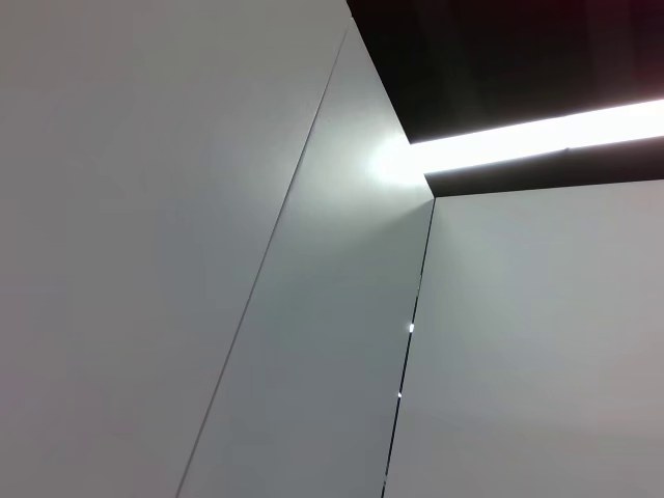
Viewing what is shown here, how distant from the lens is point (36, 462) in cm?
40.9

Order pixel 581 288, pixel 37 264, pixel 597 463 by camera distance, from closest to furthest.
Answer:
pixel 37 264 → pixel 597 463 → pixel 581 288

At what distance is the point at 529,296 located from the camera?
100.1 centimetres

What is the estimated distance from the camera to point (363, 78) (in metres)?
0.941

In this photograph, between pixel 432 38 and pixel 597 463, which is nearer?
pixel 597 463

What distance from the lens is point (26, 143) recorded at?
418mm

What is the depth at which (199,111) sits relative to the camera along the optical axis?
0.583m

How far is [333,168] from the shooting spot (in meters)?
0.829

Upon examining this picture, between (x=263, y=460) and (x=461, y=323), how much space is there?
0.493 metres

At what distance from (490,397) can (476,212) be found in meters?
0.373

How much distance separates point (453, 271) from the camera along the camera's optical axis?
3.624 ft

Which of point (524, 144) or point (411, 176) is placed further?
point (524, 144)

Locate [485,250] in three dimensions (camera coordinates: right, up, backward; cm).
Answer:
(27.8, 0.2, -110.1)

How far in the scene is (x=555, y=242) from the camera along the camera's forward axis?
1041 mm

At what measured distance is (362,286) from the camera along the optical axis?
35.04 inches

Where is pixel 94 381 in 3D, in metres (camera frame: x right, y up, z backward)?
(-0.165, -0.093, -0.456)

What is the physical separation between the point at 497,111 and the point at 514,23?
0.449 m

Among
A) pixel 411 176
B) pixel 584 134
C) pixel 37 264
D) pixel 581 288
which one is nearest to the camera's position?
pixel 37 264

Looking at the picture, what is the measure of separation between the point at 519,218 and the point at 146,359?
78.4 centimetres

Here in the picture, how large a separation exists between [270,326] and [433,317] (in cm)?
46.4

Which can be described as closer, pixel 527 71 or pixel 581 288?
pixel 581 288

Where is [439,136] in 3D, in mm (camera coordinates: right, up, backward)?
(484, 490, -2686)

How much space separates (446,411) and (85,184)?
26.25 inches
